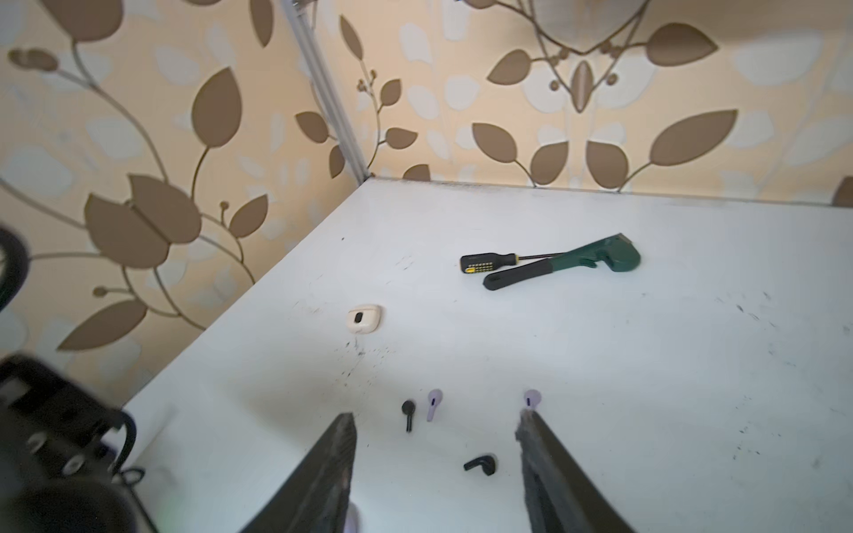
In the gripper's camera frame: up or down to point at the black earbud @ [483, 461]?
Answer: down
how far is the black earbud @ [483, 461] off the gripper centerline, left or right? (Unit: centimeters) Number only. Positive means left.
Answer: -4.9
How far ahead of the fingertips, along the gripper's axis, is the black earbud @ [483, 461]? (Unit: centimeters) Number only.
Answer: 12.2
